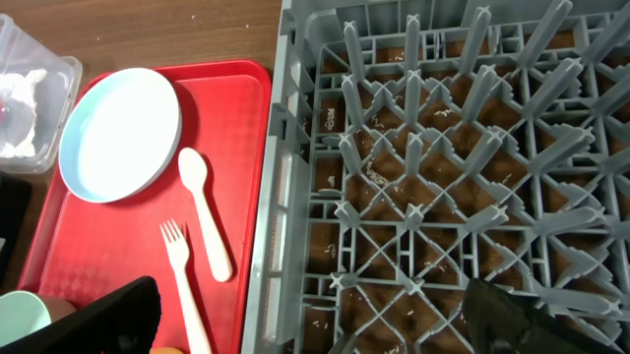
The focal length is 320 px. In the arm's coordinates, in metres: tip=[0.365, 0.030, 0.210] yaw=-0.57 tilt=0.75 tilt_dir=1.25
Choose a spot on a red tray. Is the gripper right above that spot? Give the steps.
Red tray: at (96, 247)
Spot straight below the gripper: (363, 280)
Error right in the image ≈ -0.320 m
Error up in the image ≈ 0.032 m
Image right, in the arm's axes = (cos(yaw), sin(yaw)) = (cos(-0.57), sin(-0.57)) = (0.842, -0.540)
Image up, in the arm's axes = (-sin(yaw), cos(yaw)) = (0.540, 0.842)
Move = error right × image right + error up × image up = -0.320 × (0.842, -0.540) + 0.032 × (0.540, 0.842) = (-0.252, 0.200) m
Target = tip + move = (0.365, 0.030) + (-0.252, 0.200) = (0.113, 0.230) m
Length of the move = √((-0.252)² + 0.200²) = 0.322 m
Lined up (within 0.02 m)? 0.322 ≥ 0.02, so no
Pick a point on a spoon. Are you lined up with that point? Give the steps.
Spoon: at (193, 170)
Spot straight below the gripper: (363, 280)
Error right in the image ≈ -0.190 m
Error up in the image ≈ 0.118 m
Image right, in the arm's axes = (cos(yaw), sin(yaw)) = (cos(-0.57), sin(-0.57)) = (0.842, -0.540)
Image up, in the arm's axes = (-sin(yaw), cos(yaw)) = (0.540, 0.842)
Move = error right × image right + error up × image up = -0.190 × (0.842, -0.540) + 0.118 × (0.540, 0.842) = (-0.096, 0.202) m
Target = tip + move = (0.365, 0.030) + (-0.096, 0.202) = (0.269, 0.232) m
Length of the move = √((-0.096)² + 0.202²) = 0.224 m
Lined up (within 0.02 m)? 0.224 ≥ 0.02, so no
